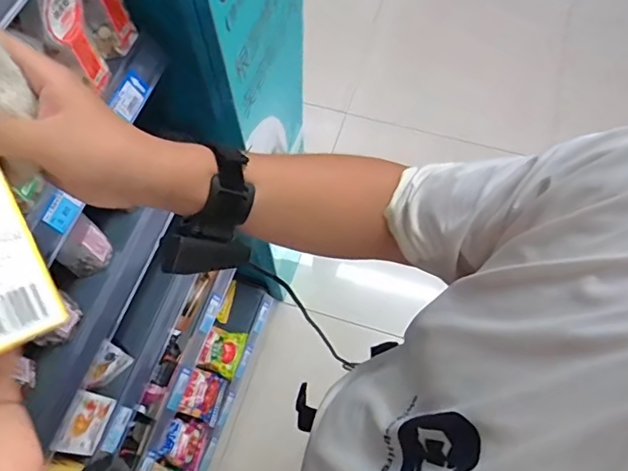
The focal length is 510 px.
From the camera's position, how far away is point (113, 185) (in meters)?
0.338

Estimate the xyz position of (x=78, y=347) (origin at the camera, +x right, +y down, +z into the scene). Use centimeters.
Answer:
(-35.4, 16.7, 76.9)

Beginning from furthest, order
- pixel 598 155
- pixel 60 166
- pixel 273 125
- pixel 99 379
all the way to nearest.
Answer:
1. pixel 273 125
2. pixel 99 379
3. pixel 60 166
4. pixel 598 155

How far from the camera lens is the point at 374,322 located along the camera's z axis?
1.610 m

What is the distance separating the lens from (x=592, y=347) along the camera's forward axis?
0.757ft

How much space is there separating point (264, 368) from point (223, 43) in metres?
1.284

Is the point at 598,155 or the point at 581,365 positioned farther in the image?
the point at 598,155

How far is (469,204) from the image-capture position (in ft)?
1.223

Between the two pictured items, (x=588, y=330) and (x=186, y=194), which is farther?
(x=186, y=194)

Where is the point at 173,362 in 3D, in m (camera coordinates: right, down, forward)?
(-0.317, 0.286, 1.154)

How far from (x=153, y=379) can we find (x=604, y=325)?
1031 mm

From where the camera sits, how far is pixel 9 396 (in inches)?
13.71

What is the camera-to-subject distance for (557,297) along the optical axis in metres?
0.263

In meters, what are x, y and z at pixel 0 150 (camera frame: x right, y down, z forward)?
(-0.188, -0.051, 0.307)

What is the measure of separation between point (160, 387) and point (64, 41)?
0.784 metres

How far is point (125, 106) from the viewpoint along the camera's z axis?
684 millimetres

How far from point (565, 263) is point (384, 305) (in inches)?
52.77

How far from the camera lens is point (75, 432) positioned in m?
0.842

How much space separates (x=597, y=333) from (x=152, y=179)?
0.278 m

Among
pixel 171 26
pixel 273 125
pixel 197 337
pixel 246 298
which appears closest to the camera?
pixel 171 26

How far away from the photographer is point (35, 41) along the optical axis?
53.2 centimetres

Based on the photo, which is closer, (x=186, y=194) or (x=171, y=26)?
(x=186, y=194)

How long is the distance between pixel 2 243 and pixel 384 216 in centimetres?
28.7
